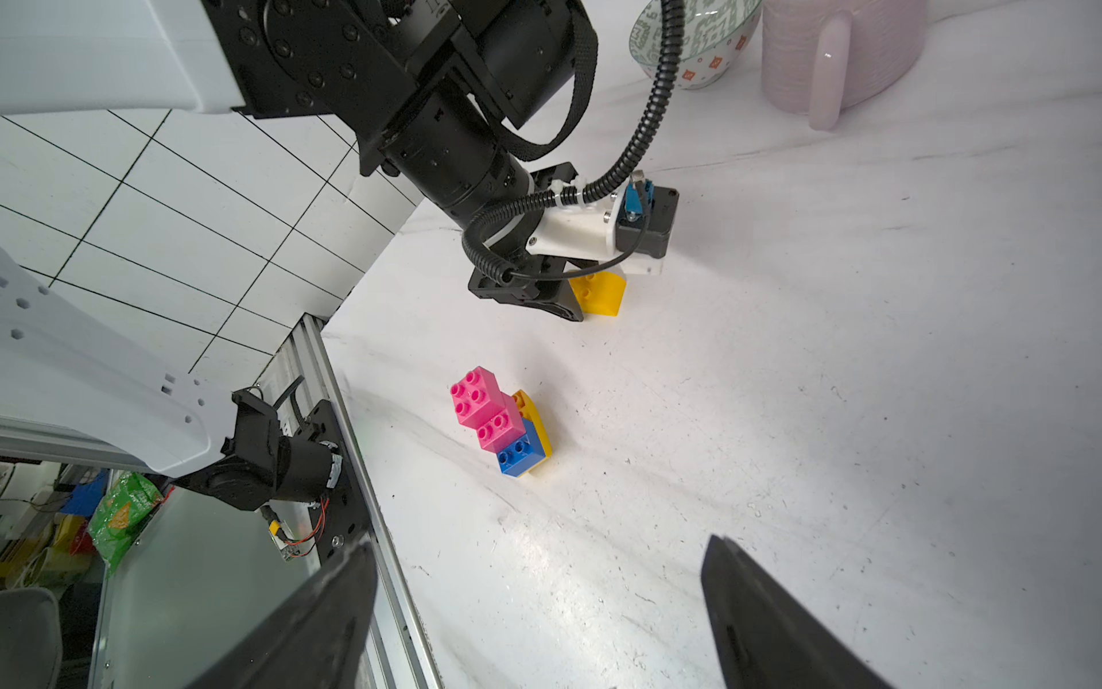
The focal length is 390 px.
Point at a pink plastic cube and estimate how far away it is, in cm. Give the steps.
Location: (476, 393)
Edge pixels: (464, 377), (489, 420)
Size in pixels = sqrt((489 - 464)^2 + (420 - 377)^2) = 50 px
Physical size ≈ 3.6 cm
Depth = focal length * physical size / size in pixels = 390 * 3.6 / 50 = 28.1 cm
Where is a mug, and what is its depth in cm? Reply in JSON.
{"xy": [839, 49], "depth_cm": 24.6}
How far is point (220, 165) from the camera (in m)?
0.495
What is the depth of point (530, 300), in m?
0.301
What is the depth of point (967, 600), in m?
0.184
